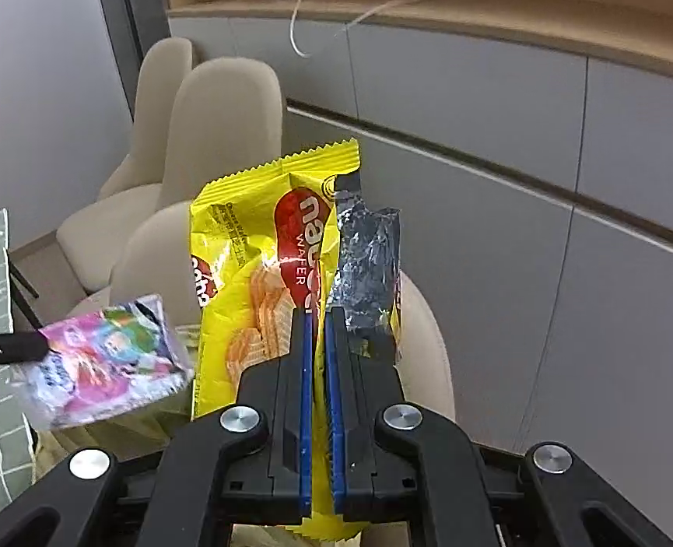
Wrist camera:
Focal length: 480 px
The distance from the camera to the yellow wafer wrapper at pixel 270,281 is 14.3 cm.
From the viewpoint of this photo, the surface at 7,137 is 176.2 cm away.
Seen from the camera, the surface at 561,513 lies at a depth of 6.0 cm.
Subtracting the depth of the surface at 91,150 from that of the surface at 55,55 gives -32.9 cm.
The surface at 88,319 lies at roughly 28.1 cm from the camera.
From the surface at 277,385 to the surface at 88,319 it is 23.7 cm.
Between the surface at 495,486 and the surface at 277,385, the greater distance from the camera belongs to the surface at 277,385.
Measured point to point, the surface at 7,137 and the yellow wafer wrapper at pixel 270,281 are 227.4 cm apart.
